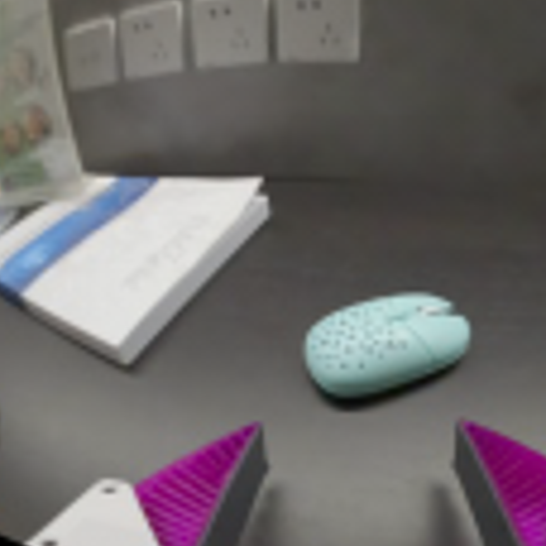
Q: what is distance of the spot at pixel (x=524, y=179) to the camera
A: 423 millimeters.
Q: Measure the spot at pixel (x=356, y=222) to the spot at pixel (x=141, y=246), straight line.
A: 207 millimeters.
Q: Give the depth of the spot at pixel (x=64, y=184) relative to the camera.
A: 498 millimeters.
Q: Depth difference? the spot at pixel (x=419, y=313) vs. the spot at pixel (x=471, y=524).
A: 85 millimeters.
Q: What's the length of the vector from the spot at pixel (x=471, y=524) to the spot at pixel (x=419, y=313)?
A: 130 millimeters.
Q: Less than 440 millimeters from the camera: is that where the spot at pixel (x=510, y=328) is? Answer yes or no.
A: Yes.
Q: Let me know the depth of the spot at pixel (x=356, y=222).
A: 405 millimeters.
